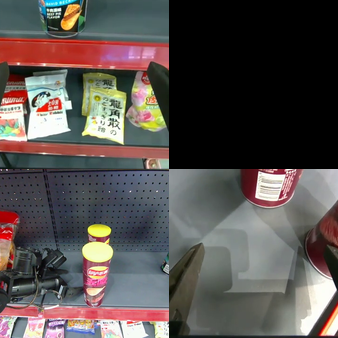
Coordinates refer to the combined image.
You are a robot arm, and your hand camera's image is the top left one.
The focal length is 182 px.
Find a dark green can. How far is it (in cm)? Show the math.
Location: (61, 5)
Edges: (38, 6), (86, 6)
Apparent size = 86 − 38 = 48 px
Actual size ≈ 6.2 cm
Depth = focal length × actual size / apparent size = 182 × 6.2 / 48 = 23.5 cm
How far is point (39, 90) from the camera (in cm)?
64.2
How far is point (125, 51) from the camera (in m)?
0.258
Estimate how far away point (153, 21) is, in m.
0.286
